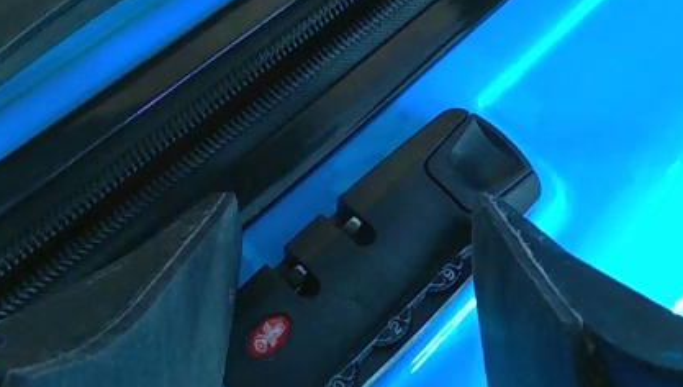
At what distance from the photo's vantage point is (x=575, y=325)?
0.078 meters

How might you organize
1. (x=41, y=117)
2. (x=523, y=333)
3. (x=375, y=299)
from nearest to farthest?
1. (x=523, y=333)
2. (x=375, y=299)
3. (x=41, y=117)

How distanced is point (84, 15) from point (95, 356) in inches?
5.52

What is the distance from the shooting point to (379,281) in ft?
0.523

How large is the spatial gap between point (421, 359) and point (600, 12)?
11.4 cm

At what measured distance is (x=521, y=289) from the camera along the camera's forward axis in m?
0.098

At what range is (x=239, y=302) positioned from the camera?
0.158 m

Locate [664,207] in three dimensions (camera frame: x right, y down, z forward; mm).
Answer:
(85, 3, 184)

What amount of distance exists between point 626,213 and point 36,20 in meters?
0.160

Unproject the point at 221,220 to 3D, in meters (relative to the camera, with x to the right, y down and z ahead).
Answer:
(-0.022, 0.005, 0.130)

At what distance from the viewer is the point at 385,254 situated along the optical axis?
161mm

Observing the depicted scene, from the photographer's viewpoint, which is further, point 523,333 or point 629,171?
point 629,171

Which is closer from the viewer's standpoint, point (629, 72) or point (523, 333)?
point (523, 333)

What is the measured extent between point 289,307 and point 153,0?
97 millimetres

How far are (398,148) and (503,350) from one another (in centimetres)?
7.6

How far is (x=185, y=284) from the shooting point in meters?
0.103

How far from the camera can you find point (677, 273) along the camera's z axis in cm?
18.8

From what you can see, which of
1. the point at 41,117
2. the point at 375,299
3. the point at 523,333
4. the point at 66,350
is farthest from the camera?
the point at 41,117

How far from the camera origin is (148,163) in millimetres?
177

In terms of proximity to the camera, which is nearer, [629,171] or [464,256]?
[464,256]

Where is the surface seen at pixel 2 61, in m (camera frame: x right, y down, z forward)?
(-0.086, -0.034, 0.177)

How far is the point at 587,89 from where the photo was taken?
191 mm

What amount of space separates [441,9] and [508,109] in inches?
1.38
